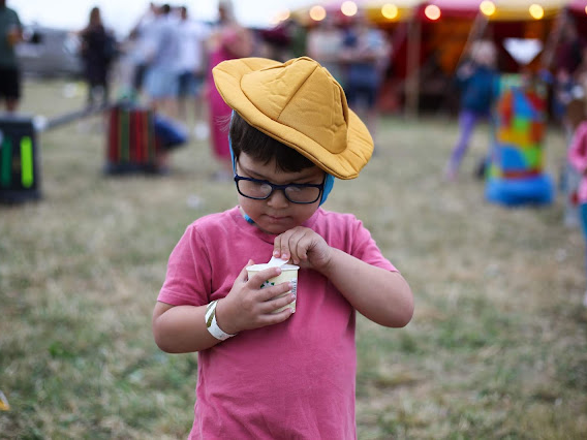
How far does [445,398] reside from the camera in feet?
8.80

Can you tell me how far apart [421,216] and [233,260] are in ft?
15.0

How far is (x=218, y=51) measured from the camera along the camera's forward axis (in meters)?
6.47

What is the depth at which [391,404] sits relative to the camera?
263 centimetres

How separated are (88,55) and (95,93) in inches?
36.5

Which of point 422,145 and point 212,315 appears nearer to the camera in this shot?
point 212,315

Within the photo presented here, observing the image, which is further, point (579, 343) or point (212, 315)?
point (579, 343)

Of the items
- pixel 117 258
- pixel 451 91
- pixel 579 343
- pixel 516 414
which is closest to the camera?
pixel 516 414

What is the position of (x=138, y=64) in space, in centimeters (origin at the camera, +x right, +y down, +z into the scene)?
(-286, -288, 1105)

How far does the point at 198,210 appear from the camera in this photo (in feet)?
18.3

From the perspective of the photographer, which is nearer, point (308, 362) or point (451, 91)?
point (308, 362)

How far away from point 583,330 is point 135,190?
4.59m

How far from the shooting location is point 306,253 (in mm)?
1430

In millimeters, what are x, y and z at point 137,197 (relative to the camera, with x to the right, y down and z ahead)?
(-1584, -226, 6080)

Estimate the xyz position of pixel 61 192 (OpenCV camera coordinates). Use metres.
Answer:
(-2.35, -0.28, 6.04)

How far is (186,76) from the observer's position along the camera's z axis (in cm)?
1020

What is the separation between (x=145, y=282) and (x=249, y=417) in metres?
2.49

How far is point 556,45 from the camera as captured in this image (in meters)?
7.61

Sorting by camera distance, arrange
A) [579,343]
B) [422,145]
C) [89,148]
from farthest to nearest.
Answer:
1. [422,145]
2. [89,148]
3. [579,343]

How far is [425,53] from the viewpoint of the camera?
52.5 ft

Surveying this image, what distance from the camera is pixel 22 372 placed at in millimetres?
2593

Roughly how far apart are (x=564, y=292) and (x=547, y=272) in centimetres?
41

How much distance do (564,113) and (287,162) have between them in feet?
16.4
